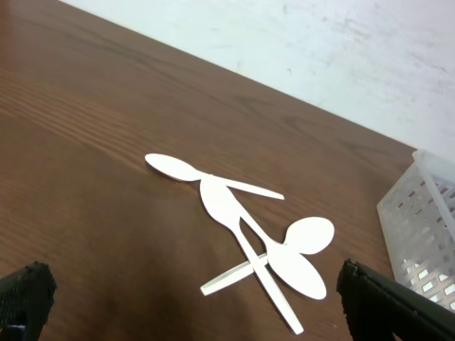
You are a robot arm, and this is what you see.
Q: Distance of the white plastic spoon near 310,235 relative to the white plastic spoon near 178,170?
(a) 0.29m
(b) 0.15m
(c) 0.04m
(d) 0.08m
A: b
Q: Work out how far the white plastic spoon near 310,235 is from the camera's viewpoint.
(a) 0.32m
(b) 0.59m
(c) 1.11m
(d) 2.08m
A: a
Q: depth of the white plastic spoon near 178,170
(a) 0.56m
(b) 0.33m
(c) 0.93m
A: b
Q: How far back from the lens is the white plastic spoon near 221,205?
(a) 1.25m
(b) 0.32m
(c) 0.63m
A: b
